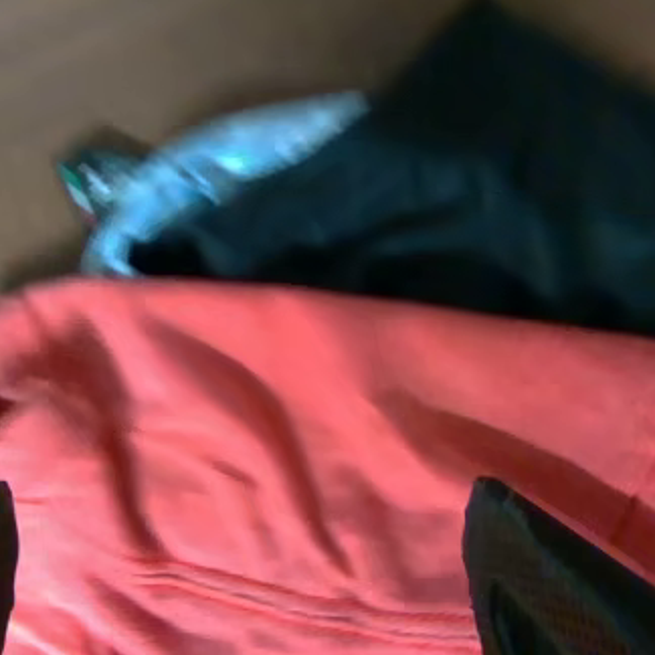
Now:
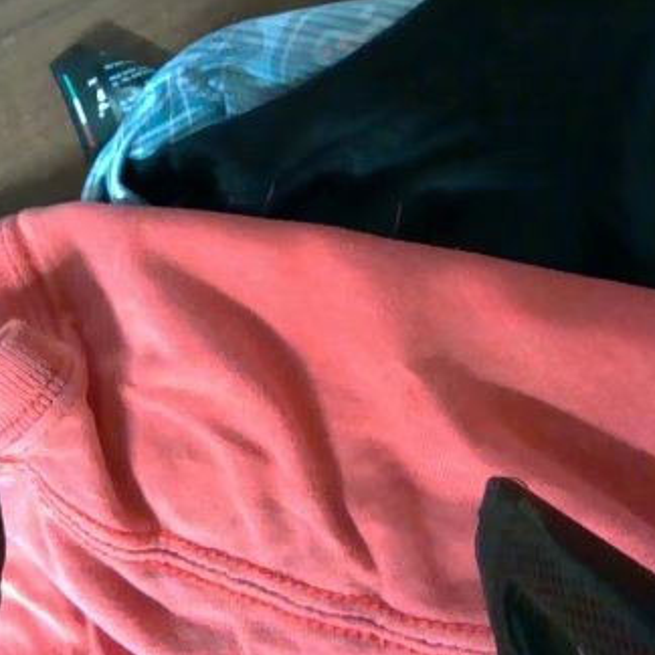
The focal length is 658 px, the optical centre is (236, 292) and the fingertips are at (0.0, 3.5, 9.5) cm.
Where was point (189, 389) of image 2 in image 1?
[187, 431]
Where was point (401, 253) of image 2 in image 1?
[356, 305]
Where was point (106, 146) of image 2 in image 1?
[102, 228]
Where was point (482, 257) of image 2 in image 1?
[422, 304]
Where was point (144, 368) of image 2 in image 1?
[149, 416]
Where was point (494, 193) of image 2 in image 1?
[429, 255]
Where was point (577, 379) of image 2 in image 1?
[506, 402]
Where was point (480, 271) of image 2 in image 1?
[422, 316]
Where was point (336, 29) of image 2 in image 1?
[296, 131]
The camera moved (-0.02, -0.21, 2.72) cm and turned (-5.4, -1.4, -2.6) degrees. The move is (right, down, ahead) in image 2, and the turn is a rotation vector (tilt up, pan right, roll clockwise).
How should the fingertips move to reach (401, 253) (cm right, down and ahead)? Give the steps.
Same point in image 1: (356, 305)
Lens distortion: small
With the camera's turn undone = (356, 305) rotated by (5.4, 1.4, 2.6) degrees = (374, 249)
Disparity in x = 374 - 401 = -27 px
Pixels from centre = 374 - 236 = 138 px
Depth = (focal length · move right - pixels from centre · move ahead) / disparity = (658 · (-0.02) - 138 · 2.72) / (-27) = (-13.16 - 375.36) / (-27) = -388.52 / (-27) = 14.4 cm
Right of the camera = (x - centre x) · depth / focal length = (401 - 236) · 14.4 / 658 = 3.6 cm
Down from the camera = (y - centre y) · depth / focal length = (253 - 292) · 14.4 / 658 = -0.9 cm
Offset = (right, down, depth) - fingertips = (3.6, -0.9, 14.4) - (0.0, 3.5, 9.5) = (3.6, -4.4, 4.9) cm
Between the fingers? no
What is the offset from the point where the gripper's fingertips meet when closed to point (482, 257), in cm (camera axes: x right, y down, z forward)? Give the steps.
Same point in image 1: (422, 304)
Lens distortion: small
With the camera's turn undone = (422, 304) rotated by (5.4, 1.4, 2.6) degrees = (441, 251)
Disparity in x = 441 - 482 = -41 px
Pixels from centre = 441 - 236 = 205 px
Depth = (focal length · move right - pixels from centre · move ahead) / disparity = (658 · (-0.02) - 205 · 2.72) / (-41) = (-13.16 - 557.6) / (-41) = -570.76 / (-41) = 13.9 cm
Right of the camera = (x - centre x) · depth / focal length = (482 - 236) · 13.9 / 658 = 5.2 cm
Down from the camera = (y - centre y) · depth / focal length = (257 - 292) · 13.9 / 658 = -0.7 cm
Offset = (right, down, depth) - fingertips = (5.2, -0.7, 13.9) - (0.0, 3.5, 9.5) = (5.2, -4.2, 4.4) cm
Between the fingers? no
